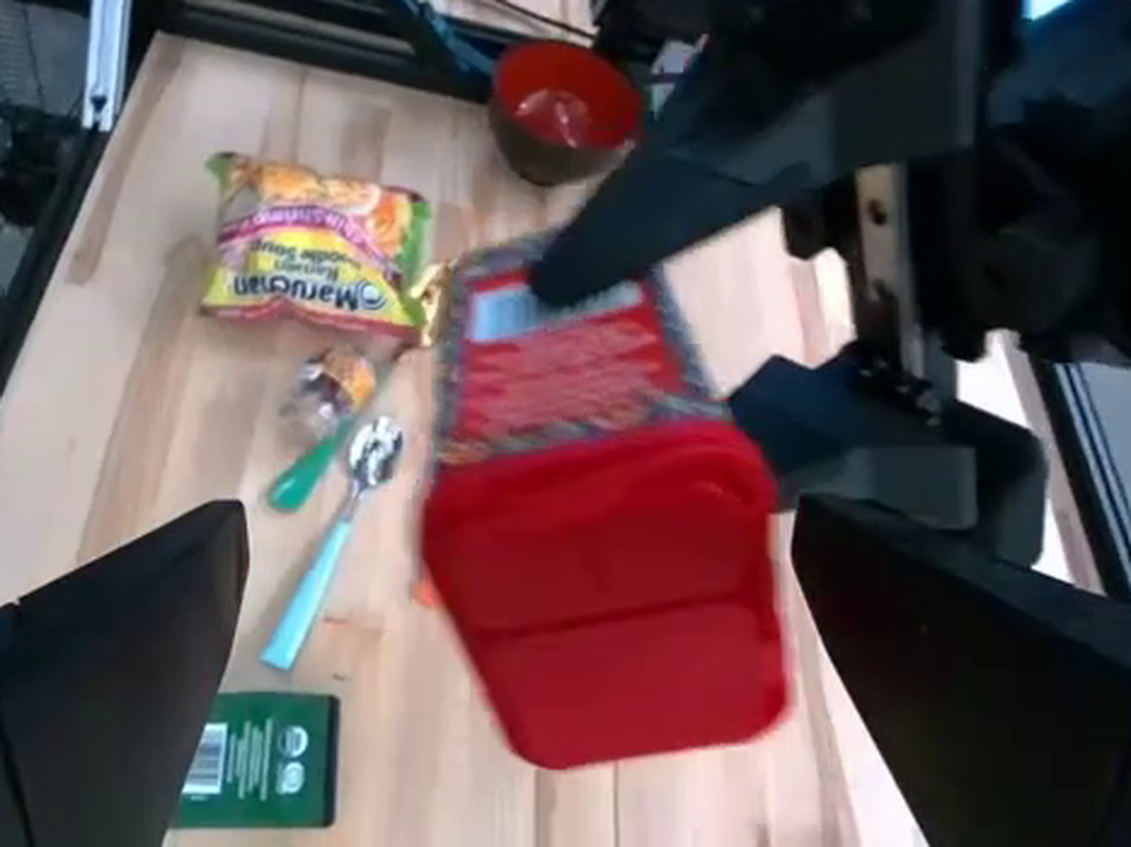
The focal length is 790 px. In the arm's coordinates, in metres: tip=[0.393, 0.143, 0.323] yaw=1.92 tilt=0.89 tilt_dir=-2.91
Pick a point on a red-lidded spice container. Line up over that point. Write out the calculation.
Red-lidded spice container: at (601, 497)
Where the gripper would land: (544, 542)
Offset right in the picture ≈ 0.005 m
Offset up in the picture ≈ 0.001 m
Picture right, in the arm's axes = (cos(yaw), sin(yaw)) = (cos(1.92), sin(1.92)) = (-0.342, 0.940)
Picture up, in the arm's axes = (-sin(yaw), cos(yaw)) = (-0.940, -0.342)
Move = offset right · picture right + offset up · picture up = 0.005 · (-0.342, 0.940) + 0.001 · (-0.940, -0.342) = (-0.003, 0.004) m
New position = tip + move = (0.393, 0.143) + (-0.003, 0.004) = (0.390, 0.147) m
Length of the move = √((-0.003)² + 0.004²) = 0.005 m
Lined up to begin with (within 0.02 m)? 0.005 < 0.02, so yes
